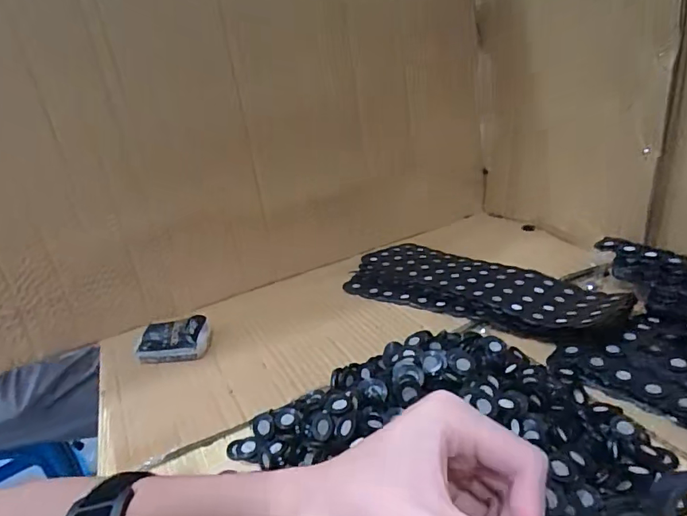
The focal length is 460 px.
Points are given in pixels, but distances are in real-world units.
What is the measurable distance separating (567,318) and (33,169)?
0.575 meters

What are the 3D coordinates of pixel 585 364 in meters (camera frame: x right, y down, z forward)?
(0.204, 0.089, 0.387)

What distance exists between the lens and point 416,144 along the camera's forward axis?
711mm

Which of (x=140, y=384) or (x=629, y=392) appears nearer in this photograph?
(x=629, y=392)

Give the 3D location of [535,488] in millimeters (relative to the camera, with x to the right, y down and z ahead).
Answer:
(80, 96, 192)

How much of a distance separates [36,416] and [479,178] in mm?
836

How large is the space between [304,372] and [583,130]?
0.516 meters

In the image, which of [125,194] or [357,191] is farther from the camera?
[357,191]

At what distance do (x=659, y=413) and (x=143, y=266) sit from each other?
51.9cm

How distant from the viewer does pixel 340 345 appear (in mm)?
463

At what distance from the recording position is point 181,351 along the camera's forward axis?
456mm

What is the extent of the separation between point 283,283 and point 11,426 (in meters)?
0.543

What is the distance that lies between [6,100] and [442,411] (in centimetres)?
52.0

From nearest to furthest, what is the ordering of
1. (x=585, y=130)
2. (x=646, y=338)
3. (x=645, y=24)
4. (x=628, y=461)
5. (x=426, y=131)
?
(x=628, y=461) < (x=646, y=338) < (x=645, y=24) < (x=585, y=130) < (x=426, y=131)

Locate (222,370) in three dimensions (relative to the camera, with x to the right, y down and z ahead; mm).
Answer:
(-116, 107, 438)

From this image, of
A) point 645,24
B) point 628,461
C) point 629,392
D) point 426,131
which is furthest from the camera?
point 426,131

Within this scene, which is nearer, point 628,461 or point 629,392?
point 628,461

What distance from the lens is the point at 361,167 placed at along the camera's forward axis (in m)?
0.628

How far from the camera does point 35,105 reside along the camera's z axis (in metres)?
0.465

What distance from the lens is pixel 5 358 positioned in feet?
1.573

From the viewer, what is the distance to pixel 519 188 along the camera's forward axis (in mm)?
727

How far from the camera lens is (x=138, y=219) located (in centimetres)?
52.7

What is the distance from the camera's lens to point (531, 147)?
2.288 ft
